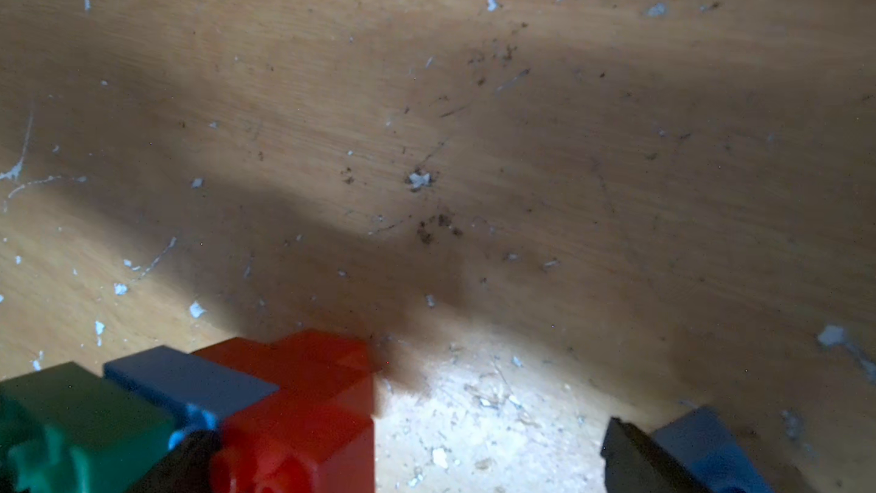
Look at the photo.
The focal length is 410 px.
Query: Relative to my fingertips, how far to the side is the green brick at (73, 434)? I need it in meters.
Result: Laterally, the green brick at (73, 434) lies away from the gripper tips by 0.076m to the left.
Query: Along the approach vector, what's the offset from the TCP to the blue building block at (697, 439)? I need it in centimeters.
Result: Only counting the approach direction, the blue building block at (697, 439) is forward of the fingertip plane by 0.8cm.
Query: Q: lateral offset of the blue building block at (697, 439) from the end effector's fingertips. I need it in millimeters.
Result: To line the gripper up with the blue building block at (697, 439), it needs to move 75mm to the right.
